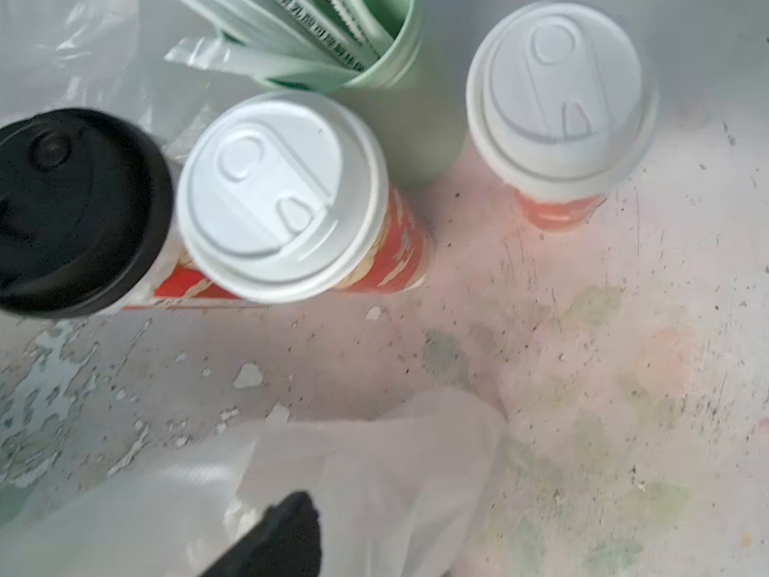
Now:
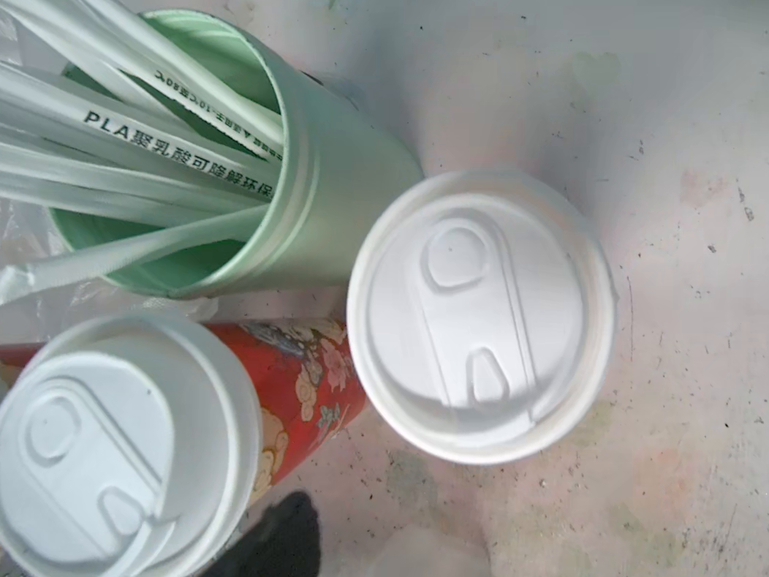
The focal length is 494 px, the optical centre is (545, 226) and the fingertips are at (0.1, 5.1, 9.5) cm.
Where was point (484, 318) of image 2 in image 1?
[575, 82]
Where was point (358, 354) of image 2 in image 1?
[479, 108]
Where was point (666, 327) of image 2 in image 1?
[666, 228]
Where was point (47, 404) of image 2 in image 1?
[238, 139]
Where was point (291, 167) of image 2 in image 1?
[406, 32]
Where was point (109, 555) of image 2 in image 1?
[282, 244]
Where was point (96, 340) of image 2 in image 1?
[278, 99]
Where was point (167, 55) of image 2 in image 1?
out of view
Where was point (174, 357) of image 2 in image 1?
[336, 117]
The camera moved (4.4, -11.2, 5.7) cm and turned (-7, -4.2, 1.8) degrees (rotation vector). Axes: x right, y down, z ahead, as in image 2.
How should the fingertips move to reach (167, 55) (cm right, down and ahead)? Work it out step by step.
Same point in image 1: out of view, so can't triangulate
Depth ~ 20.1 cm
Right of the camera ~ -15.5 cm
Down from the camera ~ -6.5 cm
From the fingertips = (right, down, depth) - fingertips = (-15.5, -6.5, 20.1) - (0.1, 5.1, 9.5) = (-15.6, -11.6, 10.6) cm
Between the fingers? no
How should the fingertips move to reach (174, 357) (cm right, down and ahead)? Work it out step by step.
Same point in image 1: (336, 117)
Lens distortion: small
With the camera's turn undone = (336, 117) rotated by (7, 4.2, -1.8) degrees = (367, 62)
Shift in y = 62 - 357 = -295 px
Pixels from centre = 62 - 226 = -164 px
Depth = (focal length * move down - pixels from centre * move ahead) / shift = (494 * (-11.2) - (-164) * 5.7) / (-295) = (-5532.8 - (-934.8)) / (-295) = -4598 / (-295) = 15.6 cm
Right of the camera ~ -11.8 cm
Down from the camera ~ 3.9 cm
From the fingertips = (right, down, depth) - fingertips = (-11.8, 3.9, 15.6) - (0.1, 5.1, 9.5) = (-11.9, -1.2, 6.1) cm
Between the fingers? no
